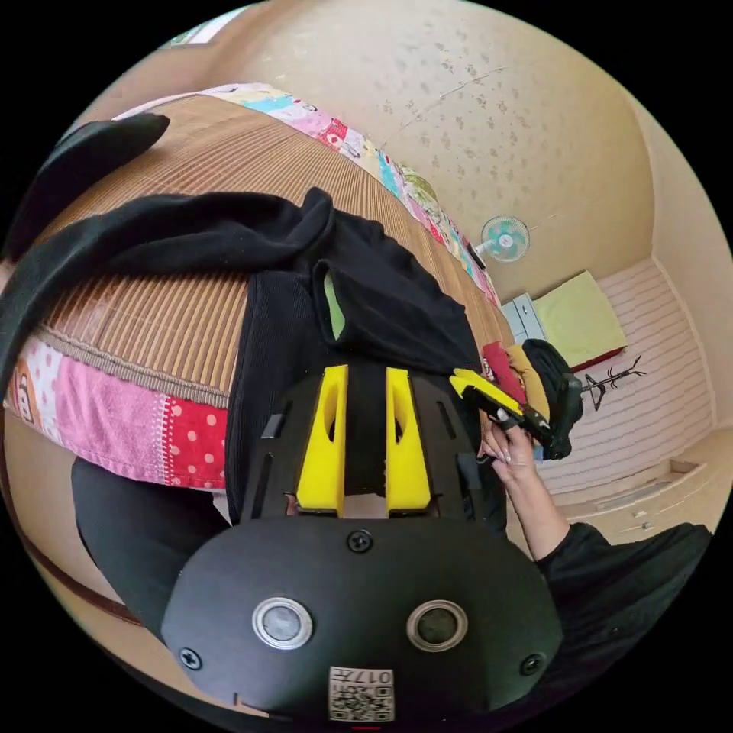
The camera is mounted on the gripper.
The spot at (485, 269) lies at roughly 152cm from the camera.
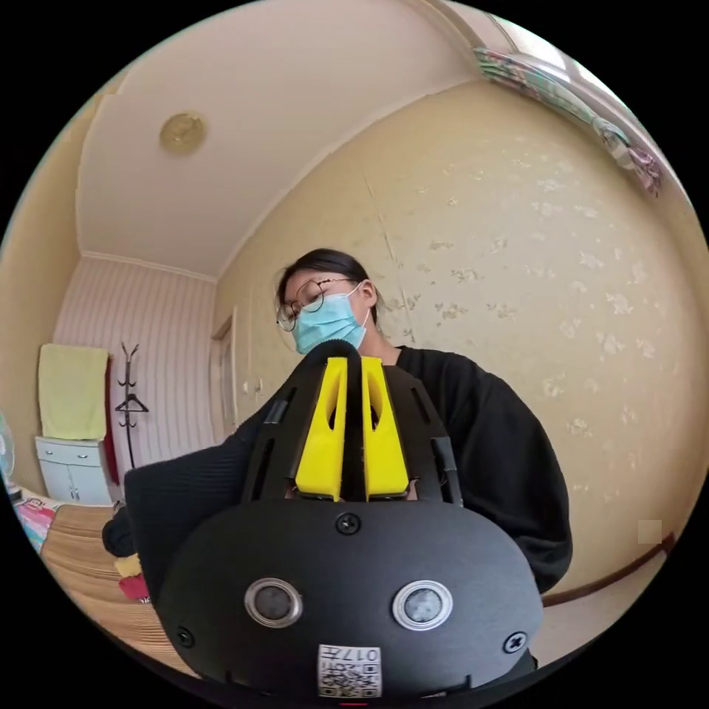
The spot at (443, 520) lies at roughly 5cm from the camera.
